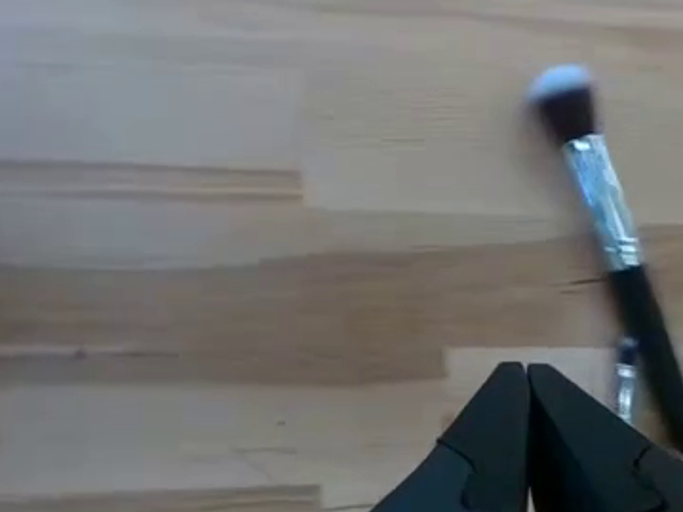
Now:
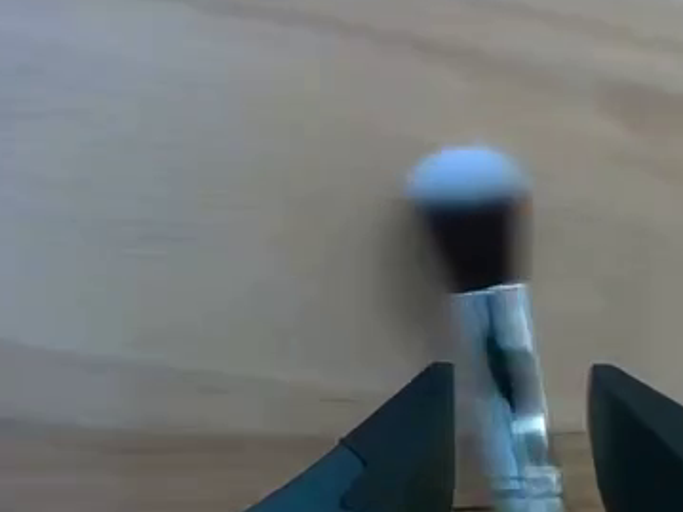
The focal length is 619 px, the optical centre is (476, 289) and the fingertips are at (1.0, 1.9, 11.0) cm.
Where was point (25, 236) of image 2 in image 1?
[321, 146]
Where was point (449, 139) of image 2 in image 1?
[548, 64]
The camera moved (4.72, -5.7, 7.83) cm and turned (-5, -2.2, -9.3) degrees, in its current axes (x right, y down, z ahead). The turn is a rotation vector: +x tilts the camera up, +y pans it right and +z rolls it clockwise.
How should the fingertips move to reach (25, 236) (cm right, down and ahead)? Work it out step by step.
Match in image 1: (321, 146)
Lens distortion: small
Without the rotation = (321, 146) rotated by (5, 2.2, 9.3) degrees = (372, 67)
Disparity in x = 372 - 25 = 347 px
Pixels from centre = 372 - 476 = -104 px
Depth = (focal length * move right - pixels from centre * move ahead) / disparity = (619 * 4.72 - (-104) * 7.83) / 347 = (2921.68 - (-814.32)) / 347 = 3736 / 347 = 10.8 cm
Right of the camera = (x - centre x) * depth / focal length = (25 - 476) * 10.8 / 619 = -7.9 cm
Down from the camera = (y - centre y) * depth / focal length = (236 - 289) * 10.8 / 619 = -0.9 cm
From the fingertips = (right, down, depth) - fingertips = (-7.9, -0.9, 10.8) - (1.0, 1.9, 11.0) = (-8.9, -2.8, -0.2) cm
Would the fingertips close on that exact spot? no
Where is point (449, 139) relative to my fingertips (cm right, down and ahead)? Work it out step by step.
Match in image 1: (548, 64)
Lens distortion: small
Without the rotation = (548, 64) rotated by (5, 2.2, 9.3) degrees = (617, 17)
Disparity in x = 617 - 449 = 168 px
Pixels from centre = 617 - 476 = 141 px
Depth = (focal length * move right - pixels from centre * move ahead) / disparity = (619 * 4.72 - 141 * 7.83) / 168 = (2921.68 - 1104.03) / 168 = 1817.65 / 168 = 10.8 cm
Right of the camera = (x - centre x) * depth / focal length = (449 - 476) * 10.8 / 619 = -0.5 cm
Down from the camera = (y - centre y) * depth / focal length = (139 - 289) * 10.8 / 619 = -2.6 cm
From the fingertips = (right, down, depth) - fingertips = (-0.5, -2.6, 10.8) - (1.0, 1.9, 11.0) = (-1.5, -4.5, -0.2) cm
Would the fingertips close on that exact spot? no
